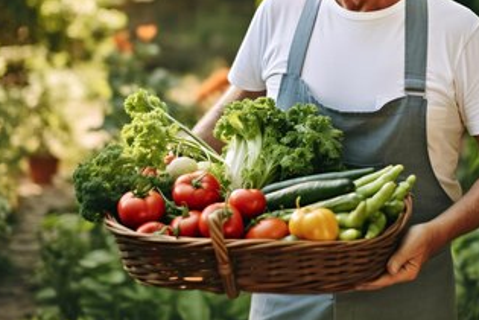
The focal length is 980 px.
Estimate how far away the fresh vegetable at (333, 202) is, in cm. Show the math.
Endpoints: (314, 208), (360, 195)
Actual size ≈ 11.1 cm
Size in the image = √((360 − 314)² + (208 − 195)²) = 48 px
Distance from the camera = focal length × actual size ÷ size in the image = 980 × 11.1 ÷ 48 = 226.6 cm
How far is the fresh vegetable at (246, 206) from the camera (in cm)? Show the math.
Endpoints: (226, 201), (266, 201)
Actual size ≈ 9.5 cm
Size in the image = 266 − 226 = 40 px
Distance from the camera = focal length × actual size ÷ size in the image = 980 × 9.5 ÷ 40 = 232.8 cm
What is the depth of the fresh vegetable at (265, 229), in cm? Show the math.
Endpoints: (245, 234), (289, 234)
Actual size ≈ 9.9 cm
Size in the image = 289 − 245 = 44 px
Distance from the camera = focal length × actual size ÷ size in the image = 980 × 9.9 ÷ 44 = 220.5 cm
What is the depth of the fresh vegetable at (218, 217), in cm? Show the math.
Endpoints: (198, 224), (244, 224)
Actual size ≈ 10.5 cm
Size in the image = 244 − 198 = 46 px
Distance from the camera = focal length × actual size ÷ size in the image = 980 × 10.5 ÷ 46 = 223.7 cm
